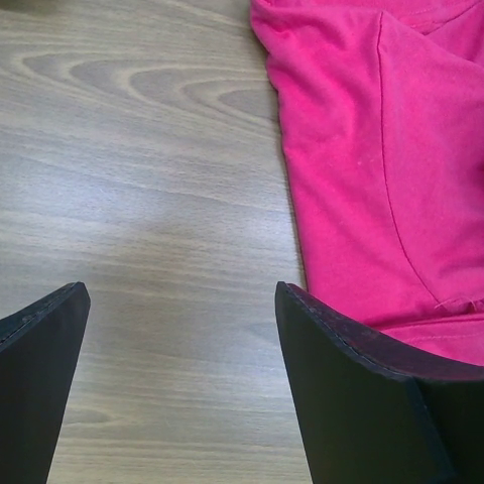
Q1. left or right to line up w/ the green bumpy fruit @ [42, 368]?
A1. Green bumpy fruit not visible.

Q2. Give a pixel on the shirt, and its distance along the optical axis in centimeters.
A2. [375, 151], 25.0 centimetres

